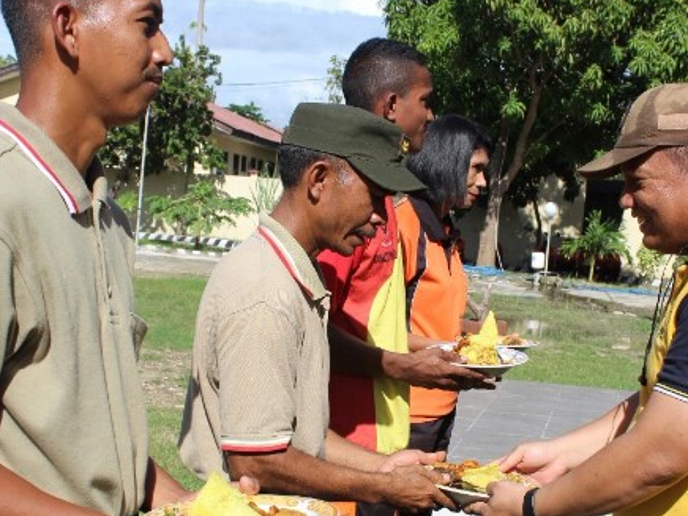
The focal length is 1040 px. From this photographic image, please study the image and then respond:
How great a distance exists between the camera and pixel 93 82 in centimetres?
210

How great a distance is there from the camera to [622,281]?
3319 centimetres

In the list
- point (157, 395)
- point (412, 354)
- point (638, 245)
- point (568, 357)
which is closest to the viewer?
point (412, 354)

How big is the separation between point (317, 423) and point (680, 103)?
127 cm

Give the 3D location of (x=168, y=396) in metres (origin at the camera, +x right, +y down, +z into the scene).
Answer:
(-1.61, 1.27, 9.52)

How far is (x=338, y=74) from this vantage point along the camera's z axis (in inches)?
1455

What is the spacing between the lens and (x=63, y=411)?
75.1 inches

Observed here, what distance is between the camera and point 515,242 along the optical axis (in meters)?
37.2

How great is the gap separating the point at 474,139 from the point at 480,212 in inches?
1284

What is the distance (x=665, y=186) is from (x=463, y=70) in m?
24.2

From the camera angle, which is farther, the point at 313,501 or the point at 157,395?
the point at 157,395

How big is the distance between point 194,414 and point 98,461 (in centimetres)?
94

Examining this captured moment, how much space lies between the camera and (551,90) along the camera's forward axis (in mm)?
26992

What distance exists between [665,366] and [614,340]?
14196mm

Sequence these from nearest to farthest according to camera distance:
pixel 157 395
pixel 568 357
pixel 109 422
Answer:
pixel 109 422 → pixel 157 395 → pixel 568 357

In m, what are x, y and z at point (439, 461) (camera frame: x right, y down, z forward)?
(0.32, 0.67, 3.39)

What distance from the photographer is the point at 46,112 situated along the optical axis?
2.08 meters

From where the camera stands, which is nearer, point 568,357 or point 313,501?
point 313,501

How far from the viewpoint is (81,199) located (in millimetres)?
2043

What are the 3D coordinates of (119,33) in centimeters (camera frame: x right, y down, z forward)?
(-44, -44, 210)

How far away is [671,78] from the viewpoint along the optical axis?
988 inches

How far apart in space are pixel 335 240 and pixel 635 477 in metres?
1.14

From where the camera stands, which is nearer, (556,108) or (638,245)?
(556,108)
